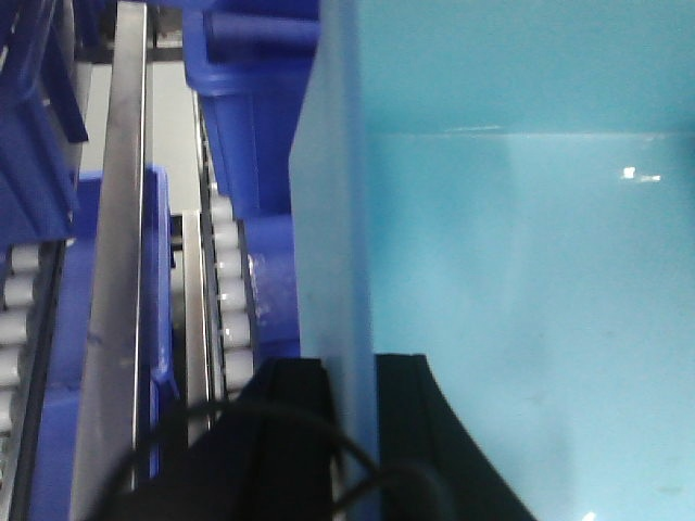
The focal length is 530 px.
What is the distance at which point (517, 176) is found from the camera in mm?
235

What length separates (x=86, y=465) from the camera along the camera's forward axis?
351 millimetres

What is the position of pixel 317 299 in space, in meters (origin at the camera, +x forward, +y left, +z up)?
(0.142, 0.005, -0.017)

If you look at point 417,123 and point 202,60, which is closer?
point 417,123

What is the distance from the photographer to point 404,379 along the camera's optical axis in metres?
0.10

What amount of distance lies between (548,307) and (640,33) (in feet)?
0.38

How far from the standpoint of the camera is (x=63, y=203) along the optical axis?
0.51 meters

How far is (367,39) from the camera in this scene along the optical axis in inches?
8.09

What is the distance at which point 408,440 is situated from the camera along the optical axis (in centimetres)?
8.3

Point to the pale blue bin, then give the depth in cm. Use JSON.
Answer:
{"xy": [522, 271], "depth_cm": 22.1}

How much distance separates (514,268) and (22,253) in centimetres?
47.9

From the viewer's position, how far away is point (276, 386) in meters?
0.10

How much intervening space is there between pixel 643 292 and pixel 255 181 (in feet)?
1.15

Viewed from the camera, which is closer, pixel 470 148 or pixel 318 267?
pixel 318 267

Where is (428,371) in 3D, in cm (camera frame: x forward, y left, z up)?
(10.2, -1.8, -2.6)

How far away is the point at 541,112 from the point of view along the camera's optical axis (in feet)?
0.79

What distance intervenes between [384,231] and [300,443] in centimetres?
15.2

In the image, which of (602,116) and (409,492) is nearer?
(409,492)
